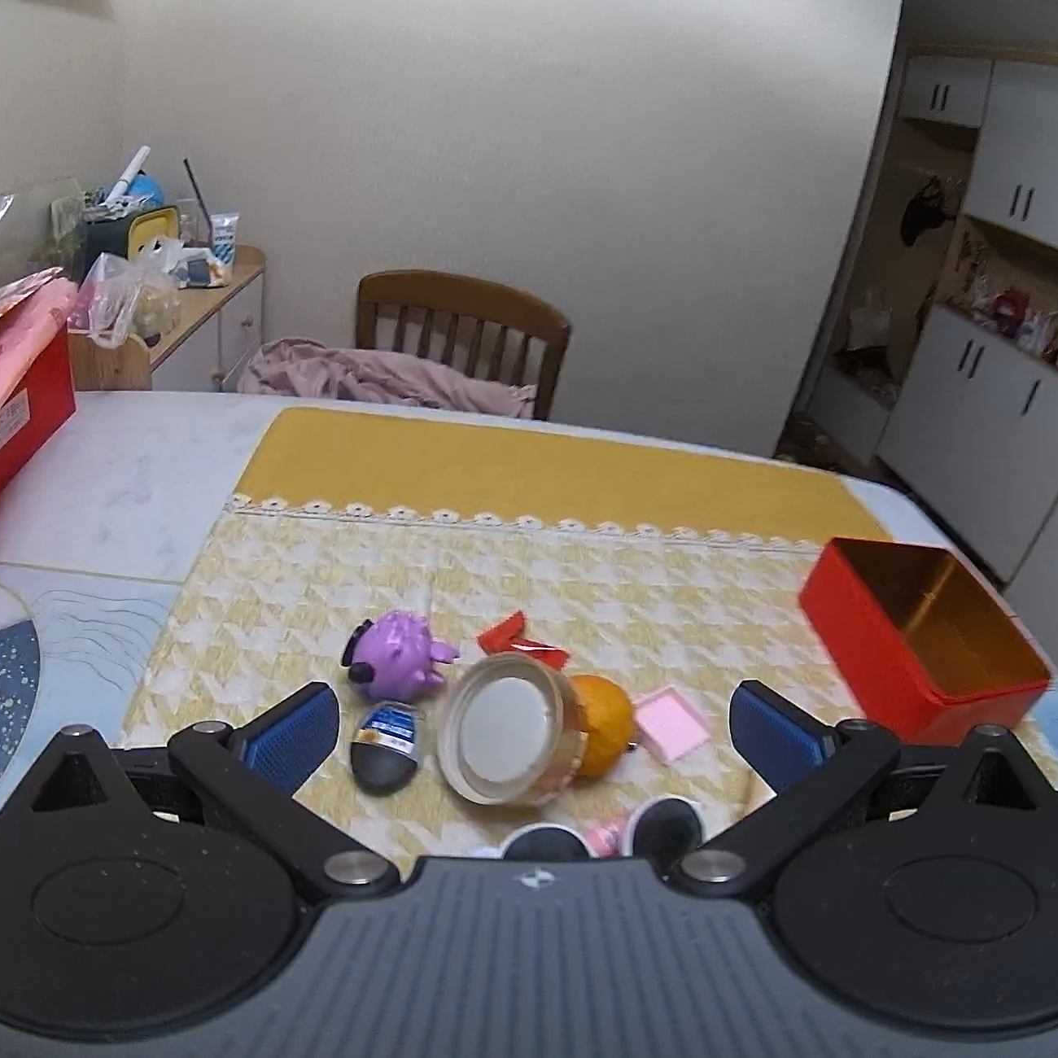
Query: If the purple toy is pushed straight away from the orange at (606, 706), which way does the purple toy slide in the image, left or right?
Result: Left.
Query: If the purple toy were mistakenly moved to exactly where the orange at (606, 706) is, would it shift to the right or left?
Result: Right.
